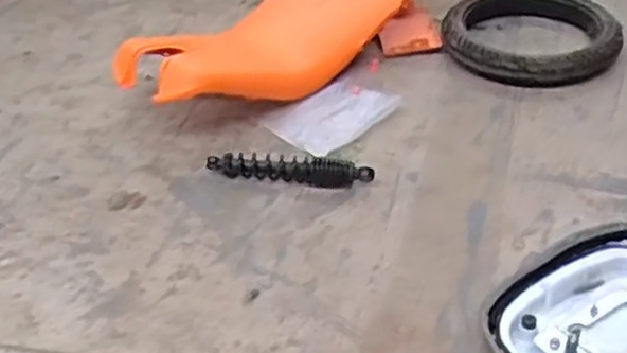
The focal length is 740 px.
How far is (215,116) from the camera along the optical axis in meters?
1.489

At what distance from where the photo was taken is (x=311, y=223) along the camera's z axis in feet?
3.873

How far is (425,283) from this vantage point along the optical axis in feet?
3.520

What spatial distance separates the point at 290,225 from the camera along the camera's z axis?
1.171 metres

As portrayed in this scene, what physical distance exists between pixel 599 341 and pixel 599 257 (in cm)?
14.3

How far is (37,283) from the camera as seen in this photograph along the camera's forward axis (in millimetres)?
1098

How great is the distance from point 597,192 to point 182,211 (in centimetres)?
67.8

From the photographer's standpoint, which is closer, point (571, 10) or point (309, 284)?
point (309, 284)

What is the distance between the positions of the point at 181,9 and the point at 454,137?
0.694 m

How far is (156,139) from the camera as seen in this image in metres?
1.376

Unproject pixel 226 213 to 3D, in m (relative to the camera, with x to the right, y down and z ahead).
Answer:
(-0.143, 0.061, 1.212)

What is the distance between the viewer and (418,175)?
125.3 cm

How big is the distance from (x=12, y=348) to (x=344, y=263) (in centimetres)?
48.5

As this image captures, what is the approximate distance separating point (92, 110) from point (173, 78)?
250 millimetres

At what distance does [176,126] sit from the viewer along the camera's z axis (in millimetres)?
1408

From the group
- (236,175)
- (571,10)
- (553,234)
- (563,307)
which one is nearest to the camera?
(563,307)

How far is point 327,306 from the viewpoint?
3.445 feet

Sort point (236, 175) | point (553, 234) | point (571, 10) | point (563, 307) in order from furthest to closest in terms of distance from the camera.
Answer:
point (571, 10) → point (236, 175) → point (553, 234) → point (563, 307)

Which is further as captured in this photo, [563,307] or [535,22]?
[535,22]

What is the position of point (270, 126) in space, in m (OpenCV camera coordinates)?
(-0.080, -0.093, 1.381)

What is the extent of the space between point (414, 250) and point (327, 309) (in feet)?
0.574

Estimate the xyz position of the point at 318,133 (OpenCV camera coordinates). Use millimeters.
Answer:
(9, -79, 1354)

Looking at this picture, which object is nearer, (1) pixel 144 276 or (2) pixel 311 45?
(1) pixel 144 276
